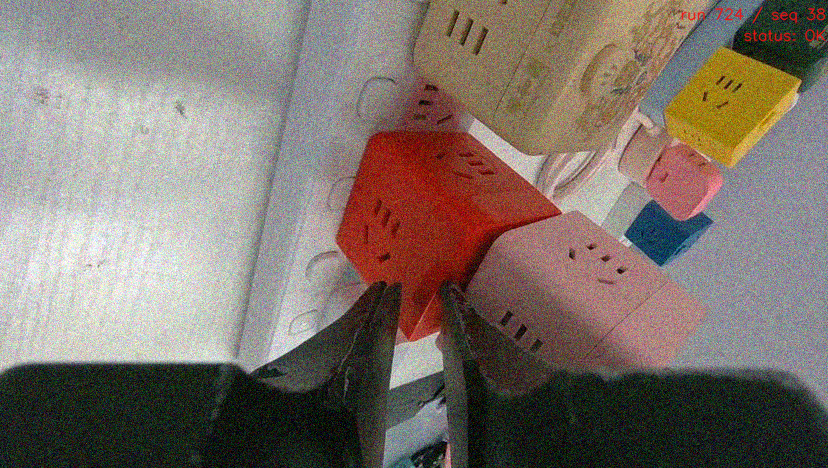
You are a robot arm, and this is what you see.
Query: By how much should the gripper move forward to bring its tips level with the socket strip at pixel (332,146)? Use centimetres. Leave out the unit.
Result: 4.7
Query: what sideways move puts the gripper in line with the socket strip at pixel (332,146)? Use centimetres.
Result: left 3.0
